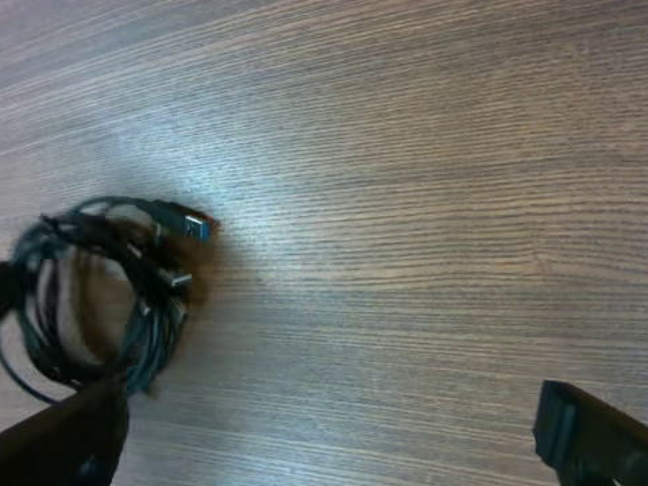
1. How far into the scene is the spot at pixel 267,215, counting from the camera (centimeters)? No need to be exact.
That's 24 centimeters.
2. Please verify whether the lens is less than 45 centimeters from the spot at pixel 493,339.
Yes
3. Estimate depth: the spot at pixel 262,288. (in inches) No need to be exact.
Looks like 10 inches.
